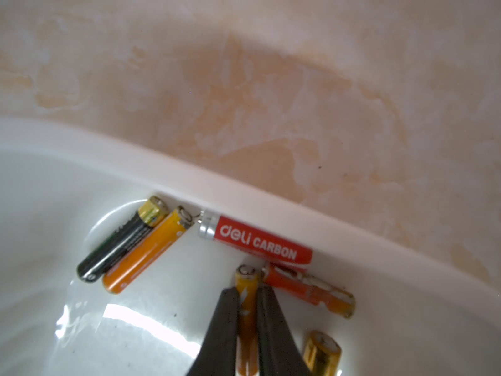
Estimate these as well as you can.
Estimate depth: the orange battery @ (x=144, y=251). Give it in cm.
The orange battery @ (x=144, y=251) sits about 8.6 centimetres away.
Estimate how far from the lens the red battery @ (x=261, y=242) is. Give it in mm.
86 millimetres, roughly.
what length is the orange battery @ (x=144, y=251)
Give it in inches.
Looks like 1.6 inches.
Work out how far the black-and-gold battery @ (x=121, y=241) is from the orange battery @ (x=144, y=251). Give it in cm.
I'd say 1.0 centimetres.
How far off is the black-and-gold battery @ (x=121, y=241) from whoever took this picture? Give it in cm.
Roughly 8.7 centimetres from the viewpoint.
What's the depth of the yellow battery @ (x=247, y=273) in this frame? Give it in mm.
About 91 millimetres.
